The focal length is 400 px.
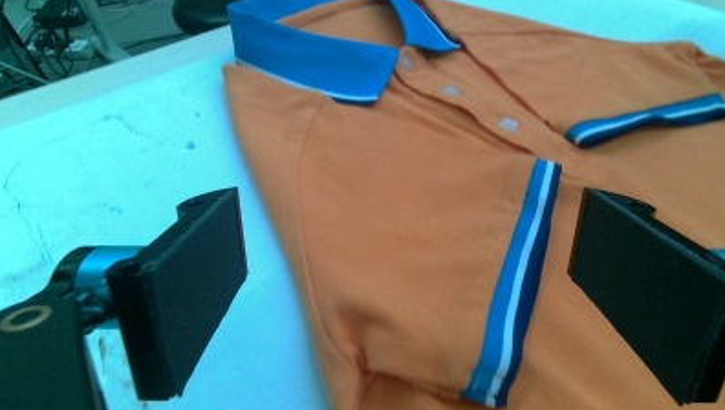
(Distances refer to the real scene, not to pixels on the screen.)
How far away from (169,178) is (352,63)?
0.149 m

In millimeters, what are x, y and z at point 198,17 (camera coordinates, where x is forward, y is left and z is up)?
(881, 362, 415)

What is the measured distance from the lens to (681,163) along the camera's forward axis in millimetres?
249

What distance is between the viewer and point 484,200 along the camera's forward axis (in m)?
0.227

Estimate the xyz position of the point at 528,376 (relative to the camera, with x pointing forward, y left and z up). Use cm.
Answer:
(16.4, -6.9, -7.2)

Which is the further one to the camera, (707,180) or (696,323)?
(707,180)

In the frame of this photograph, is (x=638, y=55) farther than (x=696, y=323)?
Yes

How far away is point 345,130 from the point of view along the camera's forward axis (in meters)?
0.264

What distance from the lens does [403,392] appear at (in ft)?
0.520

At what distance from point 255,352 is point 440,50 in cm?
26.5

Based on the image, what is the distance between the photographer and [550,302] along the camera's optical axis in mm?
186

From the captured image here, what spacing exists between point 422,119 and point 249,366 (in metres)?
0.186

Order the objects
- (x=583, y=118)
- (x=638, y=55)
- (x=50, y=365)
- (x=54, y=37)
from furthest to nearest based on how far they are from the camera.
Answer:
(x=54, y=37) > (x=638, y=55) > (x=583, y=118) > (x=50, y=365)

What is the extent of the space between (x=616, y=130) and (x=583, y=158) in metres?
0.033

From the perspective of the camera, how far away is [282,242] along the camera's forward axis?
206 mm

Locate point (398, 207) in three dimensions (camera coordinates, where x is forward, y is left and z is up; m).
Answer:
(0.222, -0.020, -0.002)

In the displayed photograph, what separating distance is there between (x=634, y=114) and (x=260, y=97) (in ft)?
0.843

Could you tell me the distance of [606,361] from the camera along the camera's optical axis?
0.168m

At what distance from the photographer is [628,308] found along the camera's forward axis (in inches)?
3.19

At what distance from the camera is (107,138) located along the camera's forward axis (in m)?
0.259

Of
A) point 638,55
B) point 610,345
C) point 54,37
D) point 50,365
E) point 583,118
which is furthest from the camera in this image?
point 54,37

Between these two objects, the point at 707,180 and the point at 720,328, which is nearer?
the point at 720,328

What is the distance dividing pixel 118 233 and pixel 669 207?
1.004ft
